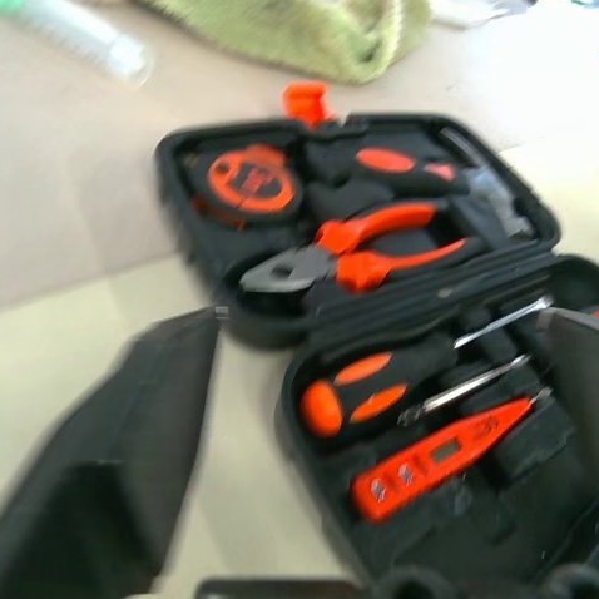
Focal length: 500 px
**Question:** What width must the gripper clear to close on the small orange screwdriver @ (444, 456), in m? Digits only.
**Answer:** 0.018

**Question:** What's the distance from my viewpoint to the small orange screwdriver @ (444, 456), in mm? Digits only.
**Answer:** 203

